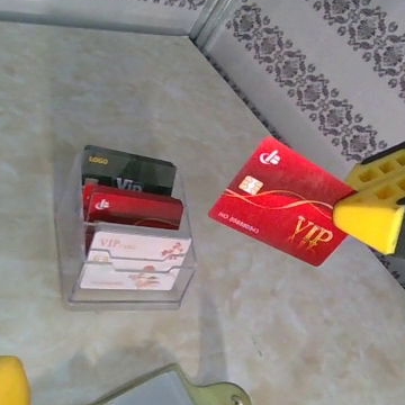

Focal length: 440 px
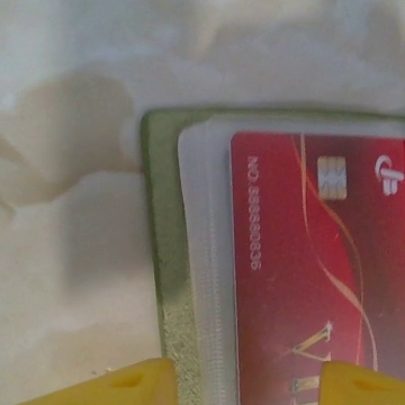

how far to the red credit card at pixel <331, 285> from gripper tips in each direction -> In the tool frame, the red credit card at pixel <331, 285> is offset from the fingertips by 0.021 m to the right, 0.007 m up and 0.027 m forward.
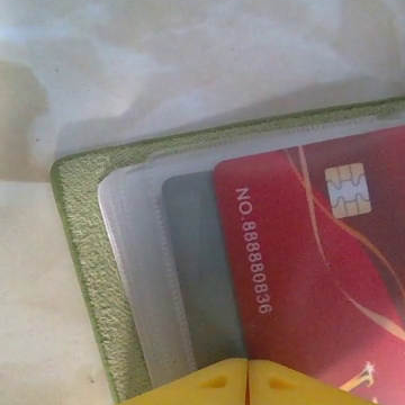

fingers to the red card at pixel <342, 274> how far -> The red card at pixel <342, 274> sits 0.030 m from the gripper's fingertips.
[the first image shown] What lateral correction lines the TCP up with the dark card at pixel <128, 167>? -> The sideways correction needed to align the end effector with the dark card at pixel <128, 167> is 0.106 m to the left.
